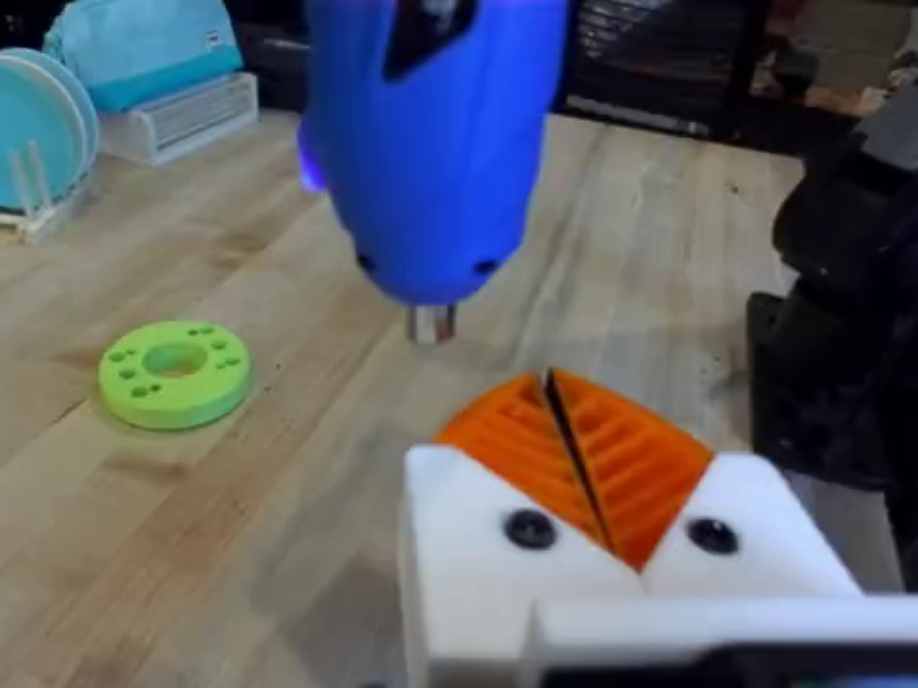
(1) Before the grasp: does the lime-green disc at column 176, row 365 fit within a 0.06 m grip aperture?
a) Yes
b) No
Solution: b) No
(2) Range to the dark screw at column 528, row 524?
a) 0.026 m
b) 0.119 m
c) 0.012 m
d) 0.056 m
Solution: b) 0.119 m
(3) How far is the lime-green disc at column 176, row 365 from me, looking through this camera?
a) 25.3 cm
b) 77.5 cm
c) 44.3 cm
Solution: c) 44.3 cm
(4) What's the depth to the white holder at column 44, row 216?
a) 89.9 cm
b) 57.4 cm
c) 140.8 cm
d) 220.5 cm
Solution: b) 57.4 cm
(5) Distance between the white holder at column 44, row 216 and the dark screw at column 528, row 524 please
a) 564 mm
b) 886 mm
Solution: a) 564 mm
